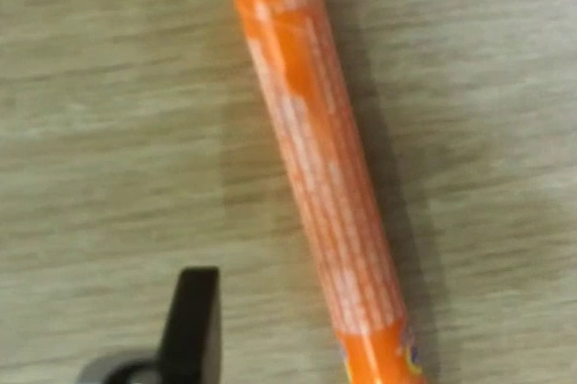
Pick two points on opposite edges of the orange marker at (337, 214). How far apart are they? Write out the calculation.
Actual span ≈ 1.5 cm
Opposite edges: (302, 224), (377, 203)
Apparent span = √((377 − 302)² + (224 − 203)²) = 78 px
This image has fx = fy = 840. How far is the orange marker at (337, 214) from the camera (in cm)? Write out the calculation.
Depth = focal length × actual span / apparent span = 840 × 1.5 / 78 = 16.2 cm
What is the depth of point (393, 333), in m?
0.173
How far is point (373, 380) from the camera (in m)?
0.175
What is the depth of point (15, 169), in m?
0.170
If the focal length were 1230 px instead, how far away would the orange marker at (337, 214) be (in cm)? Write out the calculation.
Depth = focal length × actual span / apparent span = 1230 × 1.5 / 78 = 23.7 cm
